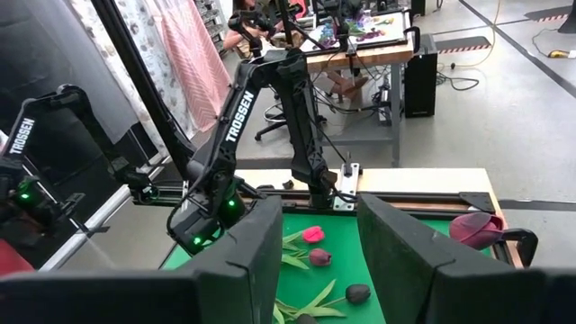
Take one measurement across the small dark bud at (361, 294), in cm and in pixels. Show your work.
Real size: about 4.4 cm
Edge pixels: (346, 294), (370, 294)
Apparent size = 370 - 346 = 24 px
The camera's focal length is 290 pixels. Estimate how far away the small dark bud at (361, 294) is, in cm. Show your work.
Depth = focal length * real size / apparent size = 290 * 4.4 / 24 = 53.2 cm
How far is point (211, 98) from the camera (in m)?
3.509
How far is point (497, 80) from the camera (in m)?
2.825
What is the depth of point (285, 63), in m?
0.542
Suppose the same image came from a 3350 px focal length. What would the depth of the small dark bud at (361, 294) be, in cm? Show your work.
Depth = focal length * real size / apparent size = 3350 * 4.4 / 24 = 614.2 cm
